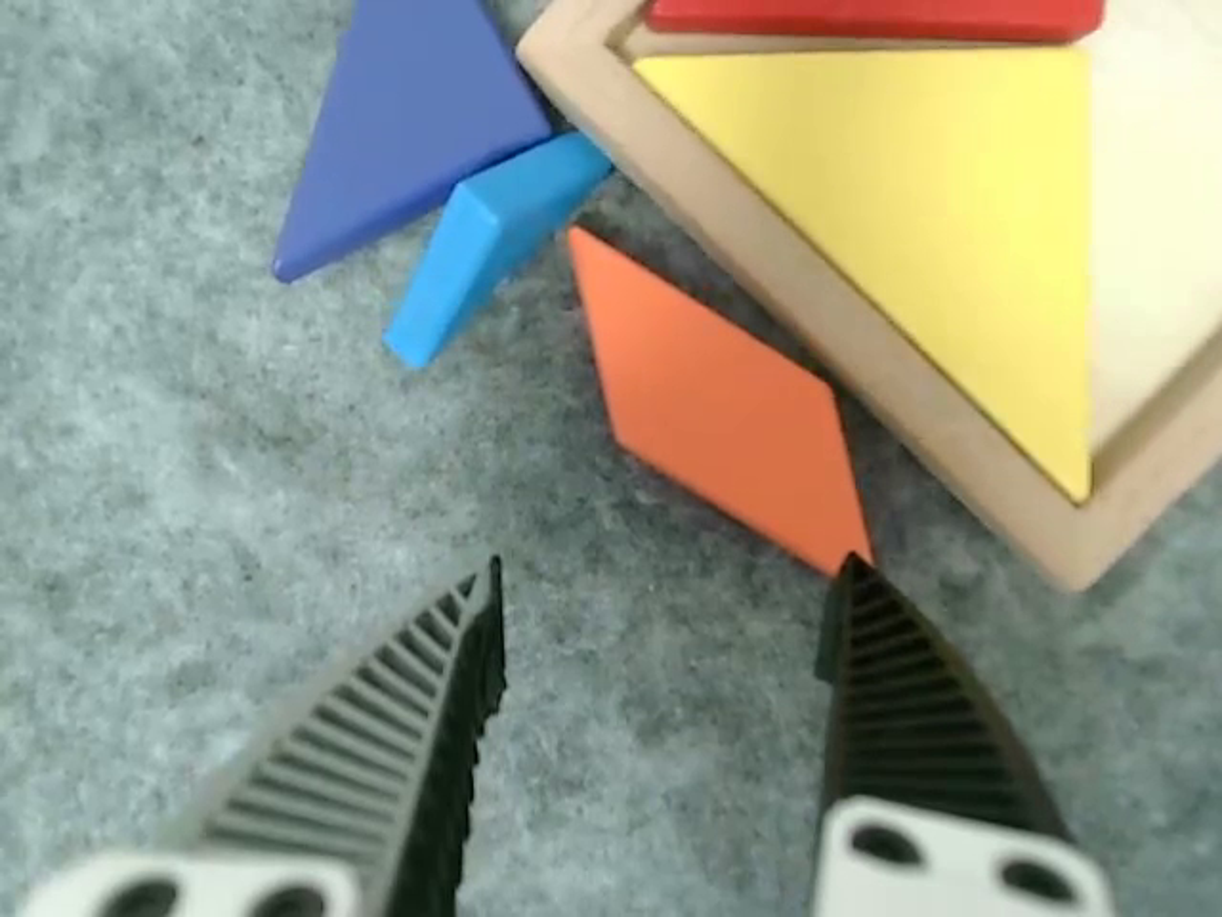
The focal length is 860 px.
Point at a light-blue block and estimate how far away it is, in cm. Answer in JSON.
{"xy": [506, 209], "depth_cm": 11.9}
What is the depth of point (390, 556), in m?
0.148
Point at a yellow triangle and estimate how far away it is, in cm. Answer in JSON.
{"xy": [930, 170], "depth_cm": 13.0}
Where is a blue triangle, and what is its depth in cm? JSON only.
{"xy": [430, 104], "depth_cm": 13.4}
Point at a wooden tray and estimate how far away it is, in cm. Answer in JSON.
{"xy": [1156, 362], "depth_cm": 13.4}
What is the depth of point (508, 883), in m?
0.147
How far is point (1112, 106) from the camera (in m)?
0.134
